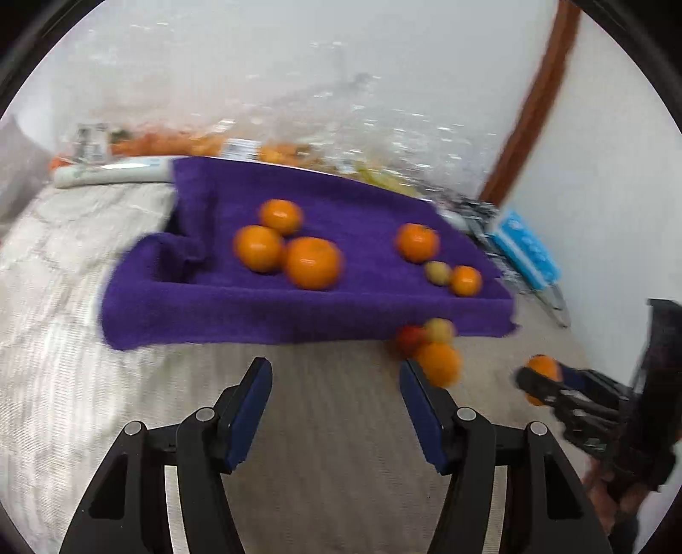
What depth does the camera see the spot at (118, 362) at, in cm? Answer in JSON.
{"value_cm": 11.0}
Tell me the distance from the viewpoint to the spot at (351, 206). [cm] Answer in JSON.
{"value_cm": 32.2}
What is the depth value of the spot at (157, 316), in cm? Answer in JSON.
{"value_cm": 11.7}
